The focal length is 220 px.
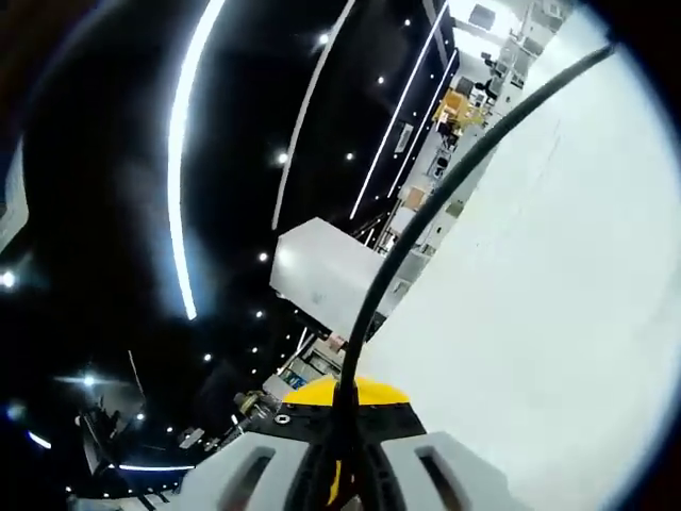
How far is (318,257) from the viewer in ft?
10.12

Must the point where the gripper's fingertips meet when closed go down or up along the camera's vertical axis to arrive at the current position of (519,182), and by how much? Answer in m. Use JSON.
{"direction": "up", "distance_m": 0.214}

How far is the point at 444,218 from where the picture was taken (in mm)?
2071

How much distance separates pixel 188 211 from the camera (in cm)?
194.7

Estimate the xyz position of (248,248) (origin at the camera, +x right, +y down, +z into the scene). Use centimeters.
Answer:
(-140.3, -32.2, 308.7)

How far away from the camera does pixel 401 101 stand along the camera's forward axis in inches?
148.11

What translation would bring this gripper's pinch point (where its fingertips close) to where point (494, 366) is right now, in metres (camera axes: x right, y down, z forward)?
(0.132, 0.036, 0.037)

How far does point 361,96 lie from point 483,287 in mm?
4085

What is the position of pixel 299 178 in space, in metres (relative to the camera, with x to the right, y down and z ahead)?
(-0.682, -1.417, 3.204)

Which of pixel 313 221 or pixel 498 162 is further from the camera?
pixel 313 221

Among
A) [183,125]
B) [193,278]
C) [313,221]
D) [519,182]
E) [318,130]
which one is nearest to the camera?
[519,182]

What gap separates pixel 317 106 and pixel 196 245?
8.003 ft

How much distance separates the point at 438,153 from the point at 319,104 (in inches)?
122.35

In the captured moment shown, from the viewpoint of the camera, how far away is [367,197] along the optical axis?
491.4 centimetres

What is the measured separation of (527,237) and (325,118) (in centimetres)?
344.5

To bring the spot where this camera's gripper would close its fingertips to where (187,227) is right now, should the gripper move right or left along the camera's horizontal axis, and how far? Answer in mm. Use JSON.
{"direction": "left", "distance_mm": 1760}

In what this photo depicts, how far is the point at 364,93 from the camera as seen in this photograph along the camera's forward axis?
3007mm

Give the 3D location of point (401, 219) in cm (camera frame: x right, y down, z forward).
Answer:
(62.2, -54.5, 232.3)

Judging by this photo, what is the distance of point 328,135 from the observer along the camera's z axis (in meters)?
3.09

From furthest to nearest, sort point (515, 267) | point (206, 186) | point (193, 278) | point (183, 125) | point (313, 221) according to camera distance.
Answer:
point (313, 221) > point (193, 278) > point (206, 186) > point (183, 125) > point (515, 267)

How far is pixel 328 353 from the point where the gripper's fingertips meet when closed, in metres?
4.77

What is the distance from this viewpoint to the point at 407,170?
188.71 inches

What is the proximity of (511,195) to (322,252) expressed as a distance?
2.93 m

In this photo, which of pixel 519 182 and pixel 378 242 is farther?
pixel 378 242

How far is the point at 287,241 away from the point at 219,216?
3.480 ft

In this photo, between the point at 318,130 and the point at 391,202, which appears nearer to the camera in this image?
the point at 318,130

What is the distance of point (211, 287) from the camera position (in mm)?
2807
